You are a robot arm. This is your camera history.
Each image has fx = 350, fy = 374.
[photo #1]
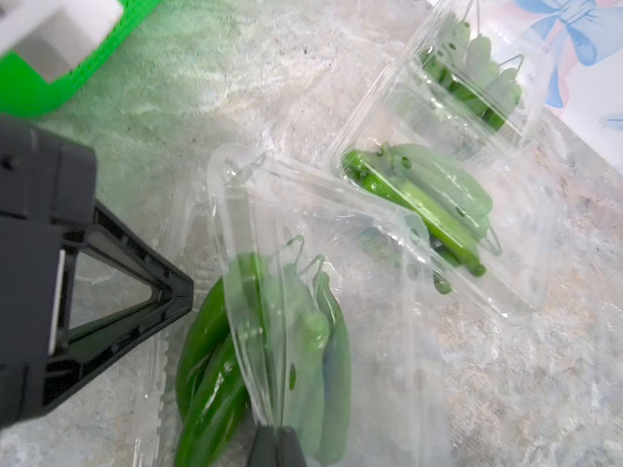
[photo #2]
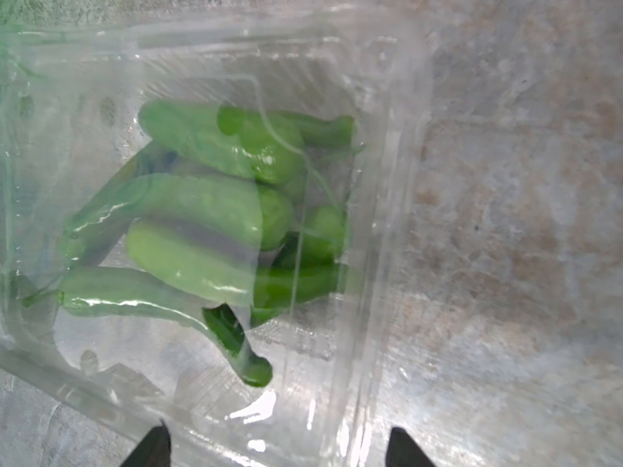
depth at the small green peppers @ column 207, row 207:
12.9 cm.
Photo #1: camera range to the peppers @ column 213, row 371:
16.3 cm.
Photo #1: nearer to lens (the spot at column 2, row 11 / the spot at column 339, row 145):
The spot at column 2, row 11.
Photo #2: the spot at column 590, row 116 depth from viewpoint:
12.5 cm.
